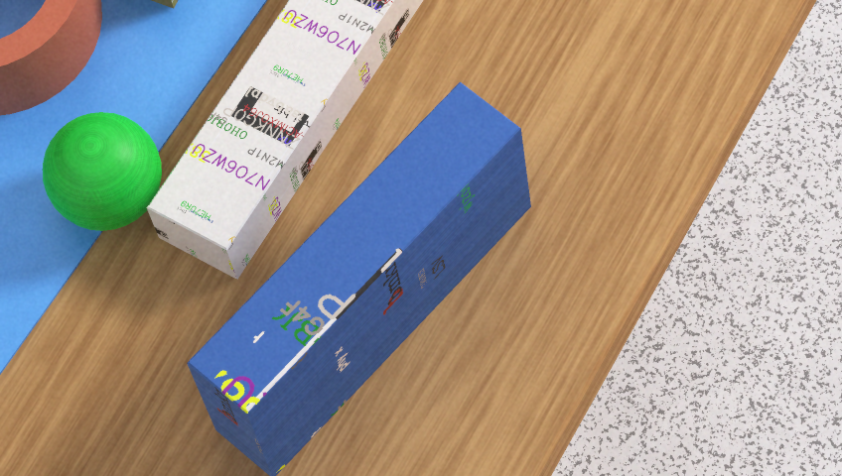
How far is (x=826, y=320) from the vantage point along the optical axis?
202.9 cm

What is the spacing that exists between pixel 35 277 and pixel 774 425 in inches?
28.66

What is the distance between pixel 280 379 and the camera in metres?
1.30

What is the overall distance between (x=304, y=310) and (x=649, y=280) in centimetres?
18.4

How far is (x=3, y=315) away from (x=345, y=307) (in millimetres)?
198

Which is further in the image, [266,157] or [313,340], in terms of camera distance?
[266,157]

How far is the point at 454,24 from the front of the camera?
1459 mm

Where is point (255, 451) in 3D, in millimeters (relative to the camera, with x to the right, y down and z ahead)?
(-75, 98, 1347)

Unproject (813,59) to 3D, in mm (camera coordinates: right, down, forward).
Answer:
(281, -128, 2112)

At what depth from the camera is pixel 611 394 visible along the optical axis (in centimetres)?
202.1

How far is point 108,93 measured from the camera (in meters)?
1.46

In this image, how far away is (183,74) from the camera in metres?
1.46

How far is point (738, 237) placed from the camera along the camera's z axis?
206.1 cm

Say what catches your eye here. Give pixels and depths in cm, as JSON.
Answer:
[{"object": "box", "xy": [363, 280], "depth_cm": 131.2}]

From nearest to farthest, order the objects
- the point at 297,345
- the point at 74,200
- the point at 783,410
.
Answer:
the point at 297,345 → the point at 74,200 → the point at 783,410

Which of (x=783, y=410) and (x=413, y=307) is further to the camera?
(x=783, y=410)

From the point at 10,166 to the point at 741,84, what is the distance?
1.178 ft

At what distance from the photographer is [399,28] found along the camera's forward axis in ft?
4.77
